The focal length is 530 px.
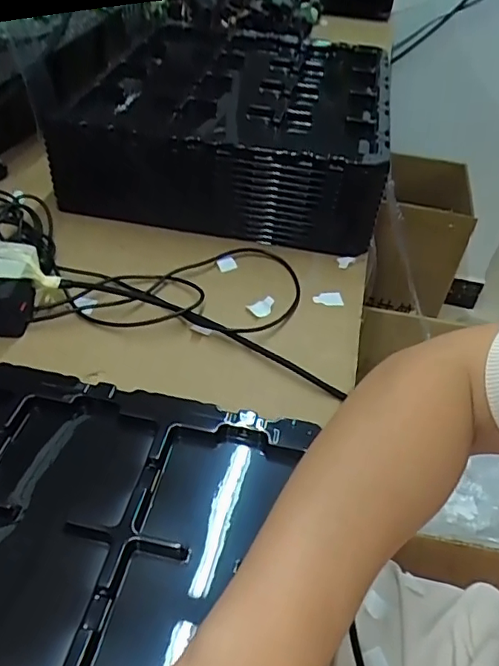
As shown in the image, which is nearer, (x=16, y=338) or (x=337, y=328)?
(x=16, y=338)

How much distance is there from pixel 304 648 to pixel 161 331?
0.285 m

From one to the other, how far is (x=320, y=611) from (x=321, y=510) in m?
0.050

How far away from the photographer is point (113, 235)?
0.548m

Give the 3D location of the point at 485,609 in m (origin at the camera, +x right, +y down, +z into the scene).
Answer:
(0.182, 0.213, 0.411)

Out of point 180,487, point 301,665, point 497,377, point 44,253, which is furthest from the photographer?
point 44,253

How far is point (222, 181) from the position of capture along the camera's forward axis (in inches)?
20.44

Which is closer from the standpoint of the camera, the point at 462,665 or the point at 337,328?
the point at 462,665

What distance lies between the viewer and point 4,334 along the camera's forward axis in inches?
17.24

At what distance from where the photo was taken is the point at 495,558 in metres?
0.629

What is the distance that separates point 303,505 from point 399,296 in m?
1.083

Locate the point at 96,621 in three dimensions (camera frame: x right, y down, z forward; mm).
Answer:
(-81, 151, 280)

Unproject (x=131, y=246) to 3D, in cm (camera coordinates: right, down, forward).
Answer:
(-11.9, -8.7, 53.7)

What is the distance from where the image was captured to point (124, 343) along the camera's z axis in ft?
1.467

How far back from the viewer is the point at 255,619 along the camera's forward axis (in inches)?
8.53

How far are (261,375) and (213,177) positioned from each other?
0.209 metres

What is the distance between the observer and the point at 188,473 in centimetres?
36.8

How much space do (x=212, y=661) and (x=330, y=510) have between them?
88mm

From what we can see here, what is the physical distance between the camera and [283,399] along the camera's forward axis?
0.429 m

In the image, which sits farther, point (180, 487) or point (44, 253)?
point (44, 253)

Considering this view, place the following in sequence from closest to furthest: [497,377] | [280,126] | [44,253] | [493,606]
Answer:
[497,377] → [493,606] → [44,253] → [280,126]

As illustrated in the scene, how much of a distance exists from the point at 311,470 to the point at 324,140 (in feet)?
1.321

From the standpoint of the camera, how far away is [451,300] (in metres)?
1.602
